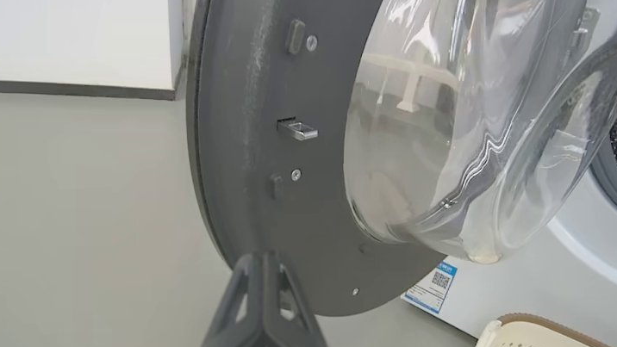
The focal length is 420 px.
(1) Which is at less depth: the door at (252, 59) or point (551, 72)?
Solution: The door at (252, 59), I think.
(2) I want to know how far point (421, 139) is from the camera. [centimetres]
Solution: Approximately 26.1 centimetres.
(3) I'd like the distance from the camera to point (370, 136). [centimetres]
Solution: I'd say 26.6 centimetres.
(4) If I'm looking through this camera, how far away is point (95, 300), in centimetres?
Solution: Depth: 66.5 centimetres.
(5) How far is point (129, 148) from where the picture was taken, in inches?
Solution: About 44.2 inches.
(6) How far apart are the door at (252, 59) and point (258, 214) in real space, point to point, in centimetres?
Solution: About 8.4 centimetres apart.
